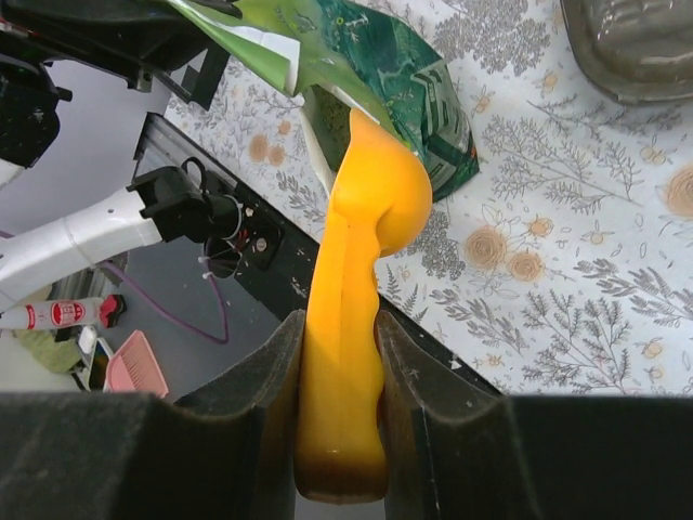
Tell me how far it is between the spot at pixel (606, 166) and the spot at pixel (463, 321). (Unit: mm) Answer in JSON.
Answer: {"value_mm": 190}
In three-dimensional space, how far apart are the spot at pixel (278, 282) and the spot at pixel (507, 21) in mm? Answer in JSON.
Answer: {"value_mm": 404}
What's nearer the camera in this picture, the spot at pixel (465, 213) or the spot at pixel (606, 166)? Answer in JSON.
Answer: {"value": "spot at pixel (606, 166)"}
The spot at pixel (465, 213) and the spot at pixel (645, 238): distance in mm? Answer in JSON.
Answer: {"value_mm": 156}
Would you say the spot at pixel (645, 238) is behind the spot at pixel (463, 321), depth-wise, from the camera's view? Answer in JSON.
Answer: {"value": false}
